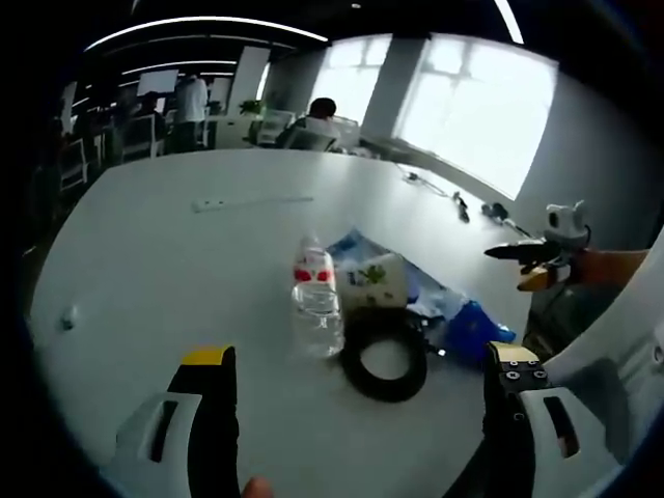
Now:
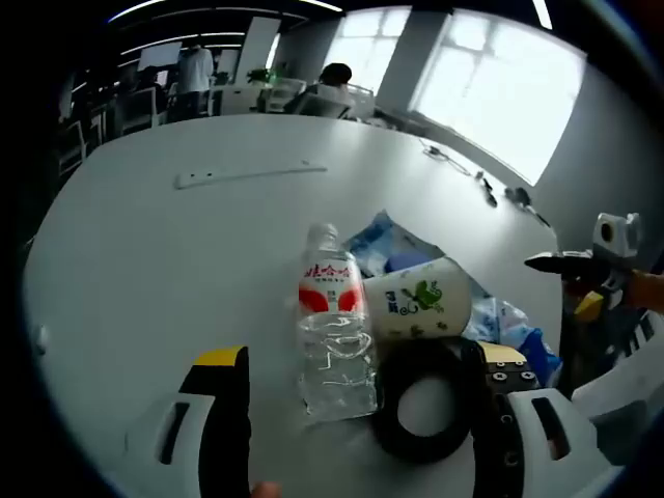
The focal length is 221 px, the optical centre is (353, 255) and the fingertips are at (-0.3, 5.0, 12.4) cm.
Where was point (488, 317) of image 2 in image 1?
[439, 301]
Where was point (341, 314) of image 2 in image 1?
[319, 282]
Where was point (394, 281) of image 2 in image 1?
[354, 266]
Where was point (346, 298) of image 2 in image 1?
[322, 274]
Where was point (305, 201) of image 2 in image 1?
[297, 223]
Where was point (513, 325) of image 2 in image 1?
[455, 302]
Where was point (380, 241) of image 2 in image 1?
[352, 250]
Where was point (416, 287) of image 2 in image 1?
[368, 269]
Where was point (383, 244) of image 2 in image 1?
[355, 252]
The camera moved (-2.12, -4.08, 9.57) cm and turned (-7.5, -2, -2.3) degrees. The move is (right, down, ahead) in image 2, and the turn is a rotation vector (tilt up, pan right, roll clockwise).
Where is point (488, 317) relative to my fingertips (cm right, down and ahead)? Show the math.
In image 1: (439, 301)
Lens distortion: too large to triangulate
Depth by eye ≈ 22.5 cm
Right of the camera ≈ 16.4 cm
Down from the camera ≈ 7.6 cm
Offset = (right, down, depth) - fingertips = (16.4, 7.6, 22.5) - (-0.3, 5.0, 12.4) = (16.7, 2.6, 10.1) cm
Between the fingers? no
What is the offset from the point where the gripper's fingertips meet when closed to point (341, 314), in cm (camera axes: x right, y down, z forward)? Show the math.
In image 1: (319, 282)
Lens distortion: small
Without the rotation = (319, 282) rotated by (7.5, 2, 2.3) degrees = (327, 252)
Parallax in y = 252 - 314 = -62 px
Pixels from centre = 252 - 255 = -3 px
Depth = (focal length · move down - pixels from centre · move ahead) / parallax = (221 · (-4.08) - (-3) · 9.57) / (-62) = (-901.68 - (-28.71)) / (-62) = -872.97 / (-62) = 14.1 cm
Right of the camera = (x - centre x) · depth / focal length = (341 - 353) · 14.1 / 221 = -0.8 cm
Down from the camera = (y - centre y) · depth / focal length = (314 - 255) · 14.1 / 221 = 3.8 cm
Offset = (right, down, depth) - fingertips = (-0.8, 3.8, 14.1) - (-0.3, 5.0, 12.4) = (-0.5, -1.2, 1.7) cm
Between the fingers? no
